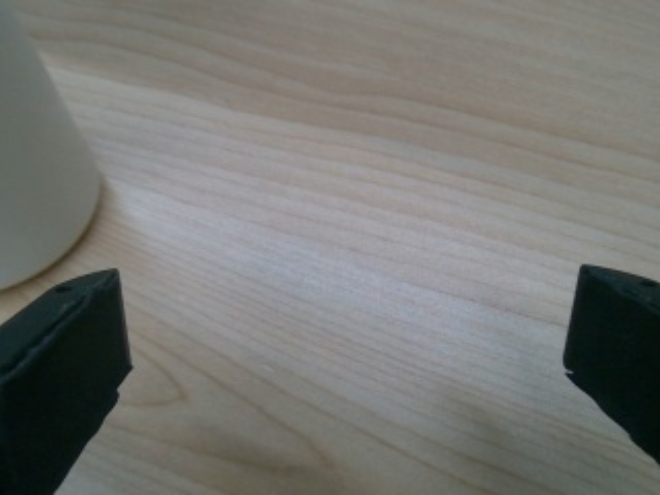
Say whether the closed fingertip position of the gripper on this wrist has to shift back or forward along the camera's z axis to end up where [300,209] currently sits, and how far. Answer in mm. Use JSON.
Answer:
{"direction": "forward", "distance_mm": 32}

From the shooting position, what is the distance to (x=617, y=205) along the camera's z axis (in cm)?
15.1

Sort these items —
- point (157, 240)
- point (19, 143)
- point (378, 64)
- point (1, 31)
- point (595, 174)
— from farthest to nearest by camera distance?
1. point (378, 64)
2. point (595, 174)
3. point (157, 240)
4. point (19, 143)
5. point (1, 31)

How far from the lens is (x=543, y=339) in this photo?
127mm

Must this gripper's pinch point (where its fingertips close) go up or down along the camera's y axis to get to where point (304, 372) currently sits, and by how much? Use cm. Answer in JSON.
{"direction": "down", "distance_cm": 2.7}

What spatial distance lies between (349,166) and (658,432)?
11.0 centimetres

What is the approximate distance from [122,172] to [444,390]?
123mm

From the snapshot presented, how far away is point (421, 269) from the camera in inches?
5.36

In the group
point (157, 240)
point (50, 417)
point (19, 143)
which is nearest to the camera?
point (50, 417)

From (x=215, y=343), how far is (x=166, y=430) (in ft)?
0.081

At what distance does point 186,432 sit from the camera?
0.109 metres

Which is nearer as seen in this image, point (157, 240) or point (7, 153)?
point (7, 153)

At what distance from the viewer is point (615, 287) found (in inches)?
2.98

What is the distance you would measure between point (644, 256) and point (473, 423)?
3.08 inches

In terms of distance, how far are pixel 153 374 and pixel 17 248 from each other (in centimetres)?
5.0

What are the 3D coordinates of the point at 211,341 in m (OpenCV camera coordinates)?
(-0.033, 0.026, 0.121)

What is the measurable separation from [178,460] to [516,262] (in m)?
0.109

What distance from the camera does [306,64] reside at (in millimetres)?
182

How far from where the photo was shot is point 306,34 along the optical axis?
19.2cm

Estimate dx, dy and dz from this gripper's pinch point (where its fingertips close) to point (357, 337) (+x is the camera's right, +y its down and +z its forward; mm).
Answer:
(5, 18, 12)

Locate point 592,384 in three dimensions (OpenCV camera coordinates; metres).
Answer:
(0.046, 0.024, 0.081)

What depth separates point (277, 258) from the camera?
136 millimetres

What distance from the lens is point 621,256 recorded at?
0.465 ft

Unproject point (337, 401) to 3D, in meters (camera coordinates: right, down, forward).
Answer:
(0.002, 0.039, 0.115)

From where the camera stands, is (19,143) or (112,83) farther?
(112,83)

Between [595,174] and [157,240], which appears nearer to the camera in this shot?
[157,240]

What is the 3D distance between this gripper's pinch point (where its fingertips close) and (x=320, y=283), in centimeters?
2.0
